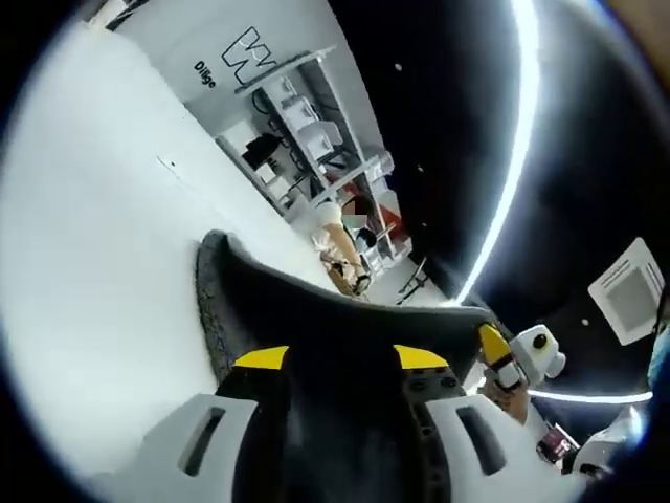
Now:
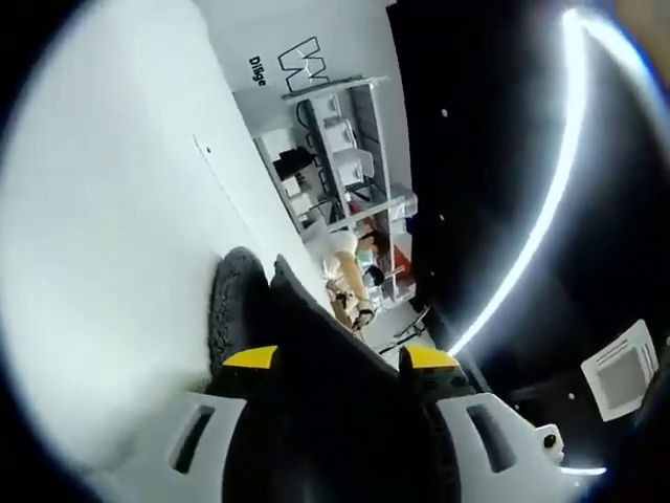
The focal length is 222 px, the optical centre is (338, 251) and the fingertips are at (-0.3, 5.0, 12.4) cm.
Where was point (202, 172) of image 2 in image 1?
[173, 184]
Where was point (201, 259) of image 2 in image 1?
[186, 260]
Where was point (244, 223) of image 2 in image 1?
[220, 217]
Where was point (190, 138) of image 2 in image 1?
[154, 159]
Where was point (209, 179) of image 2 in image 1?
[181, 190]
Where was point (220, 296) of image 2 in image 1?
[207, 284]
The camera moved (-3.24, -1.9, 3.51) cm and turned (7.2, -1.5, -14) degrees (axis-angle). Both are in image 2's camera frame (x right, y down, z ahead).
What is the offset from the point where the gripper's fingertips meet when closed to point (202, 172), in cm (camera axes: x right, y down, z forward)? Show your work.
In image 1: (173, 184)
Lens distortion: too large to triangulate
Estimated depth ~ 19.5 cm
Right of the camera ~ -14.6 cm
Down from the camera ~ -8.5 cm
From the fingertips = (right, down, depth) - fingertips = (-14.6, -8.5, 19.5) - (-0.3, 5.0, 12.4) = (-14.3, -13.5, 7.1) cm
Between the fingers? no
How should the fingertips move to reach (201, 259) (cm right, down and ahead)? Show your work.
In image 1: (186, 260)
Lens distortion: too large to triangulate
Estimated depth ~ 14.3 cm
Right of the camera ~ -10.2 cm
Down from the camera ~ 0.6 cm
From the fingertips = (right, down, depth) - fingertips = (-10.2, 0.6, 14.3) - (-0.3, 5.0, 12.4) = (-9.9, -4.4, 1.9) cm
Between the fingers? no
